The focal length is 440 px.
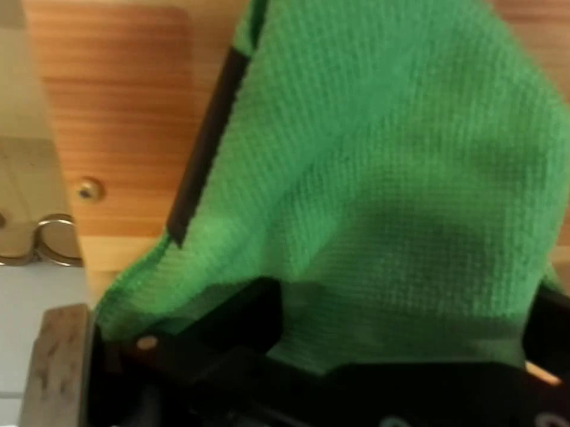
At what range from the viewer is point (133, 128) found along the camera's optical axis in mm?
138

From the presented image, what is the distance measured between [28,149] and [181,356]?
0.598ft

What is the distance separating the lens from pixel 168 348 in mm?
105

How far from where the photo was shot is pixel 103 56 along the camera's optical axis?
0.127 m

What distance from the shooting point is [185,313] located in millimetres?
133

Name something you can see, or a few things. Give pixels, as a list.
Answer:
- towel (395, 149)

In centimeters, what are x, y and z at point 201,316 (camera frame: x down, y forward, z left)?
(2.6, 11.1, 2.1)

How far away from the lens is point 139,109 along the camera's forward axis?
0.135 m

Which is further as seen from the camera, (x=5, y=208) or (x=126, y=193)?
(x=5, y=208)

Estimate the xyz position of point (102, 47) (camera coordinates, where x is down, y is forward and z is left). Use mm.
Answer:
(-47, 126, 52)

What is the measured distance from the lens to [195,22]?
0.122 metres

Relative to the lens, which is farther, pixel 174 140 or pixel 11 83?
pixel 11 83

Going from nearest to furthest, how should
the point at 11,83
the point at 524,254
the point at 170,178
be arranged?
the point at 524,254 < the point at 170,178 < the point at 11,83

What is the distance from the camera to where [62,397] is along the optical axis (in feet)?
0.269

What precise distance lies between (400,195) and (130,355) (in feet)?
0.260

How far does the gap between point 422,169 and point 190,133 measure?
0.071 metres

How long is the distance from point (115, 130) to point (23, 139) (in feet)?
0.403

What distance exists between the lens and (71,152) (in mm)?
142
